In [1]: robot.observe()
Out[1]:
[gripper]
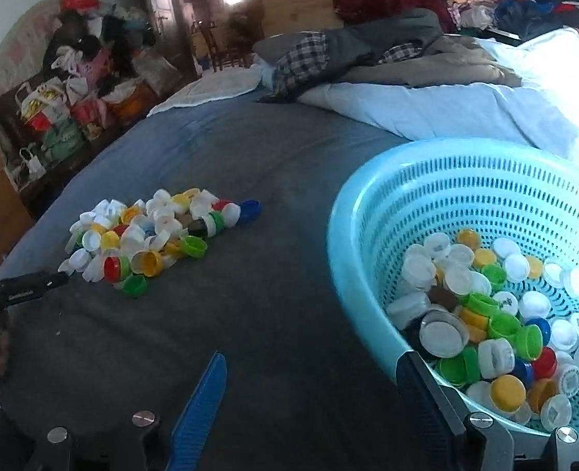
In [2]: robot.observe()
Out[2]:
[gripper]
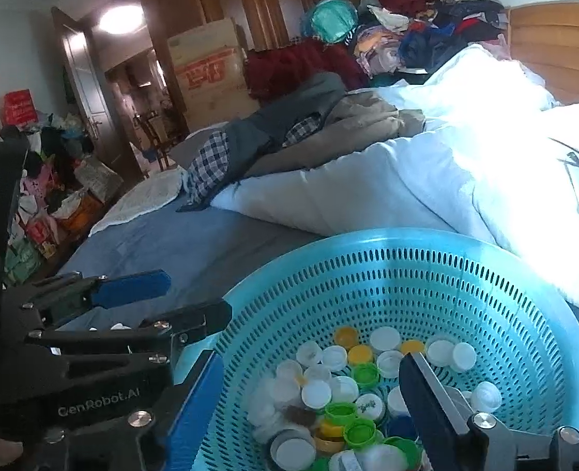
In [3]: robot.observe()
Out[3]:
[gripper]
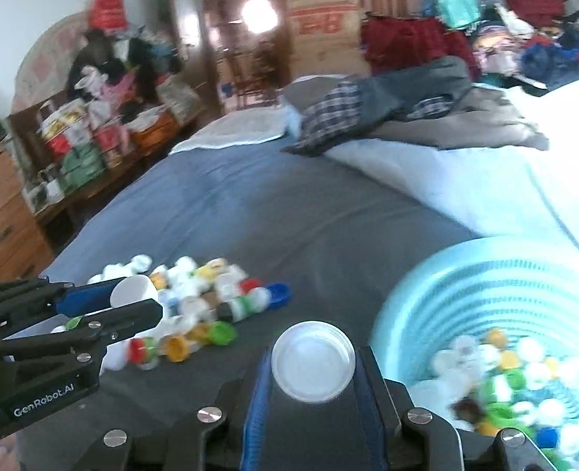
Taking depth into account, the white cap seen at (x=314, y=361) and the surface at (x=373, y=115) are 76 centimeters apart.
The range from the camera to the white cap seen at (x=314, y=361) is 11 centimeters.
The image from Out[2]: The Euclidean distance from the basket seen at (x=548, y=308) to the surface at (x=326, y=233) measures 43 centimeters.
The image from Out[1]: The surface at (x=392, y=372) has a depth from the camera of 14 centimeters.
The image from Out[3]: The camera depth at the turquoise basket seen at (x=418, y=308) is 26 centimeters.
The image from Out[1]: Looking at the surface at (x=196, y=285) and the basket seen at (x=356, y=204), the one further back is the surface at (x=196, y=285).
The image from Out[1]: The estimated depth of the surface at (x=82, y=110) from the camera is 131 centimeters.
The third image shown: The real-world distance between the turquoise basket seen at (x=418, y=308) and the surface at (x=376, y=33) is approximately 162 centimeters.
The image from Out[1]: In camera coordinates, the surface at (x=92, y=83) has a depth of 138 centimeters.
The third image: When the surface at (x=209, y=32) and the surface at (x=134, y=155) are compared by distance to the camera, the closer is the surface at (x=134, y=155).
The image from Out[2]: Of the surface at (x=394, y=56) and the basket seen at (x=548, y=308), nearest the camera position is the basket seen at (x=548, y=308).
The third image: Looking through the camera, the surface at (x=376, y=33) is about 137 centimeters away.
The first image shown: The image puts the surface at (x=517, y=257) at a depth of 29 centimeters.
